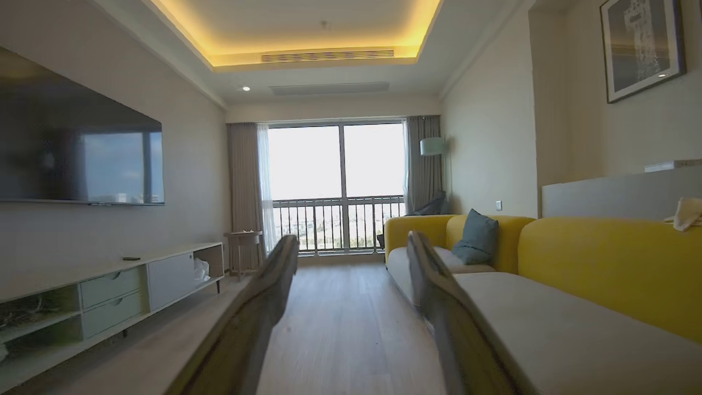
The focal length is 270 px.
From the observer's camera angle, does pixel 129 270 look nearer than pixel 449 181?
Yes

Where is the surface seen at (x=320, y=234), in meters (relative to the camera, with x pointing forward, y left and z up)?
(3.718, 0.420, -0.516)

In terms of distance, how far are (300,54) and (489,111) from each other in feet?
6.538

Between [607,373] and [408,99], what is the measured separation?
11.096ft

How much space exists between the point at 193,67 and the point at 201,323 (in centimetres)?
246.7

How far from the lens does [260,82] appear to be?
3.155m

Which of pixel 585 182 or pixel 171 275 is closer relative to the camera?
pixel 585 182

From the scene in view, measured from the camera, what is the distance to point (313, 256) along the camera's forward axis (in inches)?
143.46

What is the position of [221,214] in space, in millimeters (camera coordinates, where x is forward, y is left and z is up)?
(3292, 1566, -212)

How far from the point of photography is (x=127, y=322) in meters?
1.526

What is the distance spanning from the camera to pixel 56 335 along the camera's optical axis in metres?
1.219

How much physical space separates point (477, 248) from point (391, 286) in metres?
1.000

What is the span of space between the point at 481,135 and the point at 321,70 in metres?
1.789

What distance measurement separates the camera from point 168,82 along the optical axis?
2478mm

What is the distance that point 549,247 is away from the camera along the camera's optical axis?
133.8cm

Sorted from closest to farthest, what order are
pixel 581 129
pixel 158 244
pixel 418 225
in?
1. pixel 581 129
2. pixel 158 244
3. pixel 418 225

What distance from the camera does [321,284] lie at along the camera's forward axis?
274.5 cm

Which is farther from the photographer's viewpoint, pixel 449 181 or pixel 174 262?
pixel 449 181

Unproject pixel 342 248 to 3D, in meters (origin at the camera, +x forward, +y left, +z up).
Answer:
(3.683, 0.112, -0.704)

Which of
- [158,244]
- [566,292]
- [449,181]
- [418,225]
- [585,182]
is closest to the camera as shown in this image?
[566,292]

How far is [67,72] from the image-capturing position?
1.534 m

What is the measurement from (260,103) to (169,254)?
2.343 meters

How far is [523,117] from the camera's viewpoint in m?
1.922
